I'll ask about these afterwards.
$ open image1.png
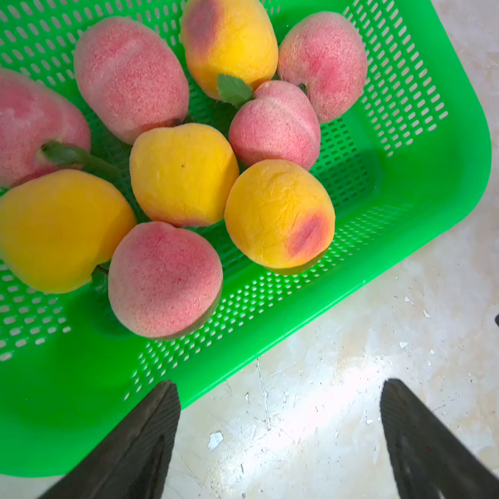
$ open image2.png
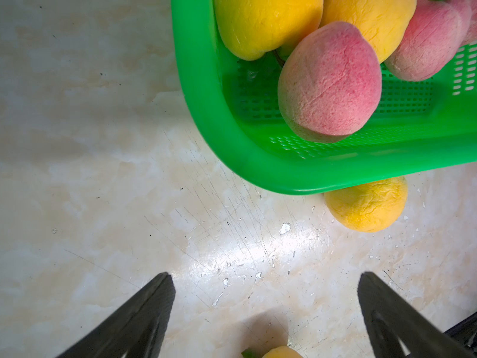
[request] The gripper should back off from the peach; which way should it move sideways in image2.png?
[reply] Left
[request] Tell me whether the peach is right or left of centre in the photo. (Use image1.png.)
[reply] Left
